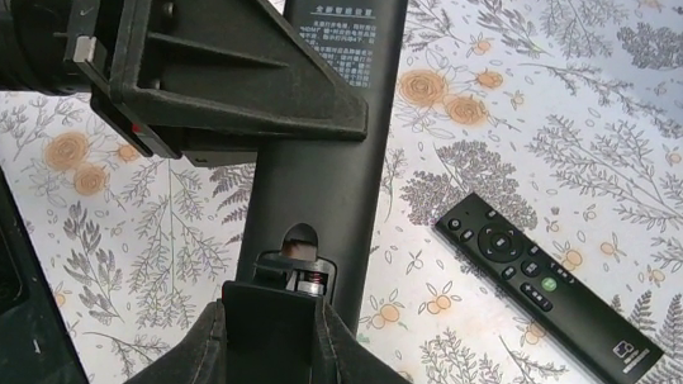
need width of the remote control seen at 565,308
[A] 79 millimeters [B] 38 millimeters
B
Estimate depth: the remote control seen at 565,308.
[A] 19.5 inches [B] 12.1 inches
B
